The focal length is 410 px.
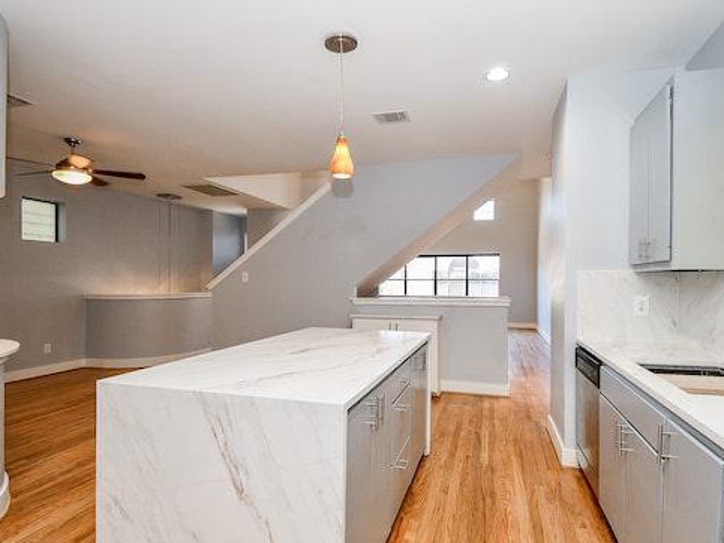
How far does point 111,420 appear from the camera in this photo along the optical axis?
1.52m

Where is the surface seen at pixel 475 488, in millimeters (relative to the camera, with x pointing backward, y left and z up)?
(-2472, -698, -1318)

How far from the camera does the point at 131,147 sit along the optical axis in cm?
442

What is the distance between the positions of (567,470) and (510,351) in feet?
15.3

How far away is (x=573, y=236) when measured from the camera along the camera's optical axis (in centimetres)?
265

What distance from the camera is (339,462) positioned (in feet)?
4.29

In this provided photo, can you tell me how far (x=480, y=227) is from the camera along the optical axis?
1111cm

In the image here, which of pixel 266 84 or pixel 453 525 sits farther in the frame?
pixel 266 84

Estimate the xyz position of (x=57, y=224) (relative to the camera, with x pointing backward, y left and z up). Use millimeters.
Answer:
(-5861, 4127, 639)

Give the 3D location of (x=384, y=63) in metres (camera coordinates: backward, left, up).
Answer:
(-2.59, -0.15, 1.29)

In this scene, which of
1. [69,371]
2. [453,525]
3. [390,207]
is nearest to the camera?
[453,525]

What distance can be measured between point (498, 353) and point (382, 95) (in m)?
2.89

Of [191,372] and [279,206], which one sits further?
[279,206]

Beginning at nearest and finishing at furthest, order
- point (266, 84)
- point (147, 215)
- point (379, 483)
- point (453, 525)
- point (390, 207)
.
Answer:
point (379, 483), point (453, 525), point (266, 84), point (390, 207), point (147, 215)

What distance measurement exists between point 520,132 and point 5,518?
14.7ft

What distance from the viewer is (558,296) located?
9.73ft

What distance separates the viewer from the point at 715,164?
1.92 m

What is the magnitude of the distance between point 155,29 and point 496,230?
9.86m

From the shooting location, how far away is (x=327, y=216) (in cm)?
515

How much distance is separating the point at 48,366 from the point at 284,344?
4.90 meters

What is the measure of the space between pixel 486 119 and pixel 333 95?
4.32 feet

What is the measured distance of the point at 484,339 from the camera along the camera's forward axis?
4.46 meters

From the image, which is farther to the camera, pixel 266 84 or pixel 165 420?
pixel 266 84
